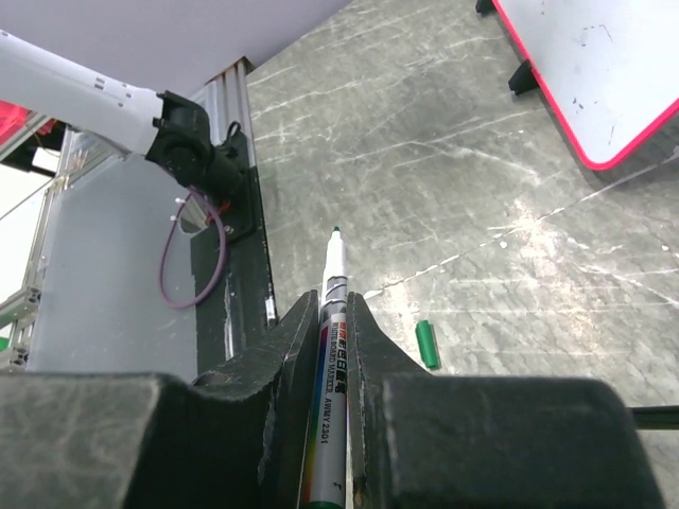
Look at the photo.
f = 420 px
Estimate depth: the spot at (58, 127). 123.7 centimeters
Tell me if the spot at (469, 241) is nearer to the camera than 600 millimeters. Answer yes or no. yes
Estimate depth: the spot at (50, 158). 157.2 centimeters
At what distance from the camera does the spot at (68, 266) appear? 76.1 centimeters
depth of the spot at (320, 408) 11.1 centimeters
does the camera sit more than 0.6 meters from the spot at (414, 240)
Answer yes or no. no
